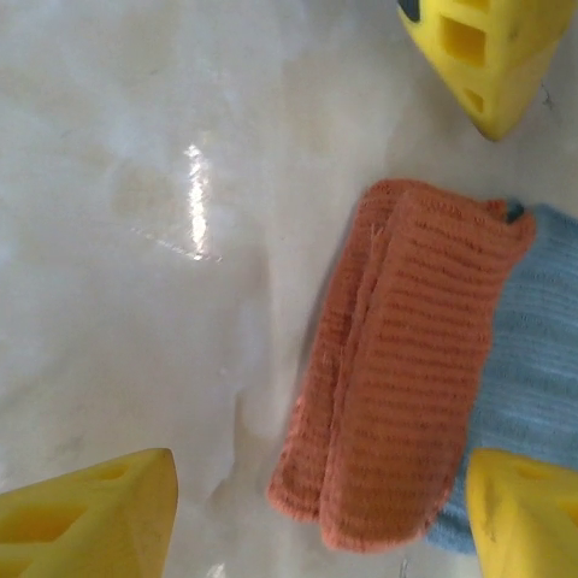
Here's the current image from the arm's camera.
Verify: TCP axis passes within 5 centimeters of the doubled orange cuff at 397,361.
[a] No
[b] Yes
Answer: [b] Yes
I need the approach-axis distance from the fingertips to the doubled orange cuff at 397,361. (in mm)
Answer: 18 millimeters.
